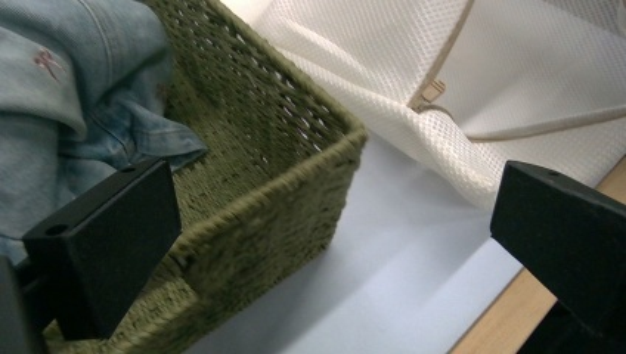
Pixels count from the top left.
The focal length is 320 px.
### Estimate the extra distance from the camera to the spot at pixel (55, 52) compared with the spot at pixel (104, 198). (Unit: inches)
4.6

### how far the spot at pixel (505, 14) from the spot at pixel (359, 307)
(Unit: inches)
16.3

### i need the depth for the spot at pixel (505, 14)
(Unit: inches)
16.0

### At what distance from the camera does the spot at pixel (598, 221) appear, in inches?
2.5

